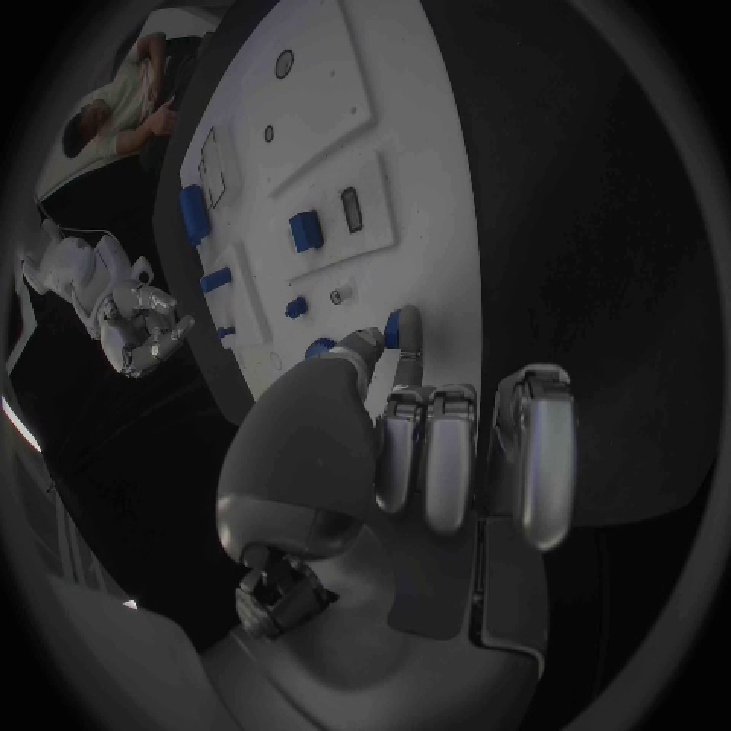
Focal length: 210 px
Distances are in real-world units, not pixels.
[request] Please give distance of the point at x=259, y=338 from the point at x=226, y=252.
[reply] 98 millimetres
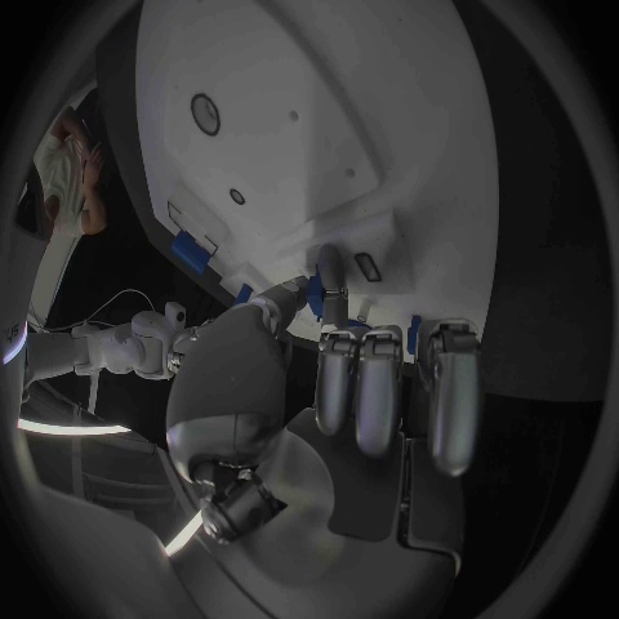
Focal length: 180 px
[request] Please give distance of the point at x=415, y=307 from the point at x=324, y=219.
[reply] 94 millimetres
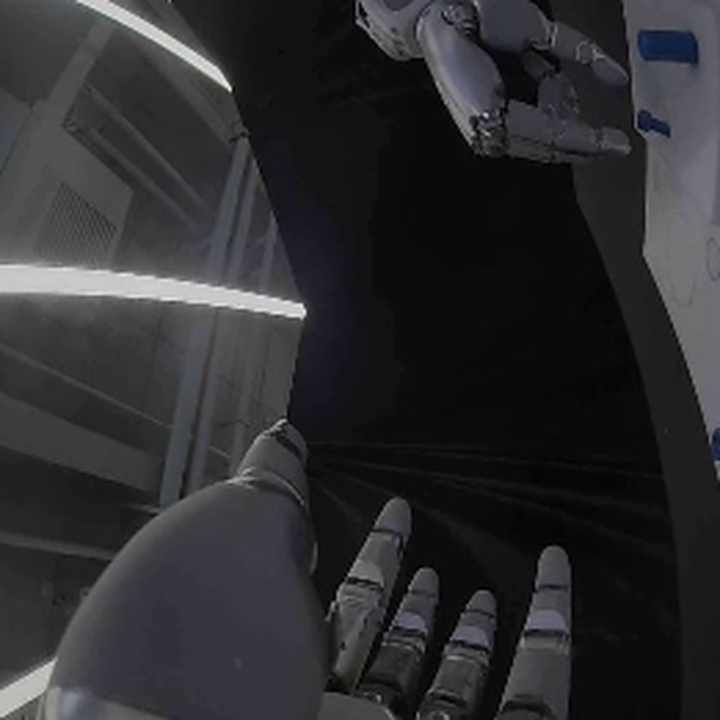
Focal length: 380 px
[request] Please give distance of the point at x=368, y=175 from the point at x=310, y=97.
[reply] 360 millimetres
